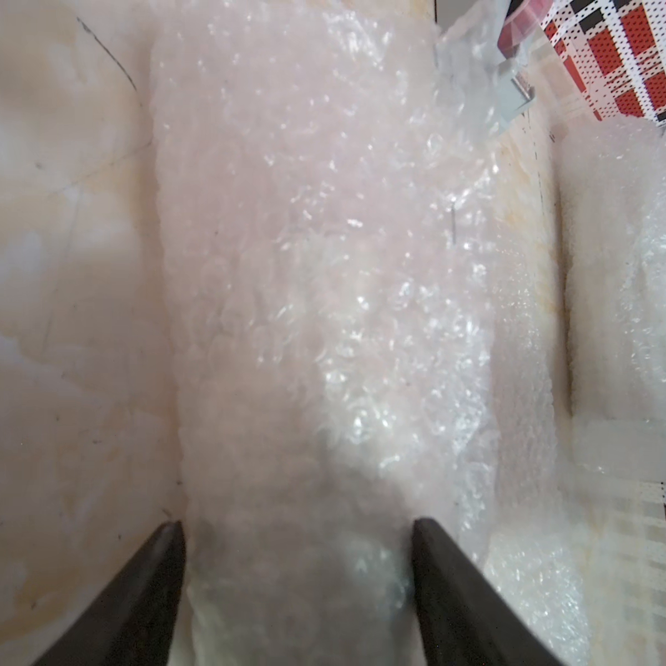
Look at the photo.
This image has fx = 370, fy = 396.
Would the bubble wrap at column 660, row 424 remain out ahead of the end effector after it moves 0.1 m forward?
=> yes
Relative to my gripper, is the bubble wrap at column 660, row 424 on the left or the right?
=> right
